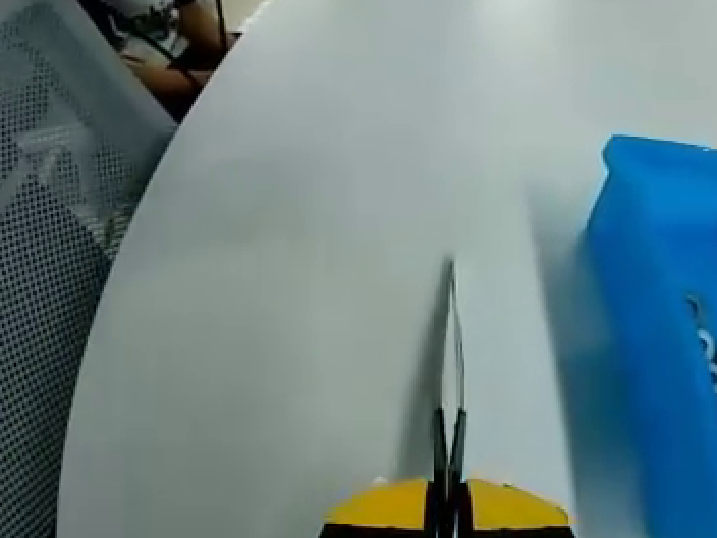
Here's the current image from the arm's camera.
Guess how far the surface at [365, 380] is from the lens. Use cm. Return JSON.

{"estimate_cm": 16.0}

Out of the container seen at [624, 320] and the surface at [679, 56], which one is the farther away? Return JSON.

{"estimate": "surface at [679, 56]"}

Camera distance of the surface at [161, 325] in cm? Return JSON.

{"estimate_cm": 18.3}

Depth of the tweezers seen at [451, 382] from the viewer in cm? Return JSON.

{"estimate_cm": 15.6}

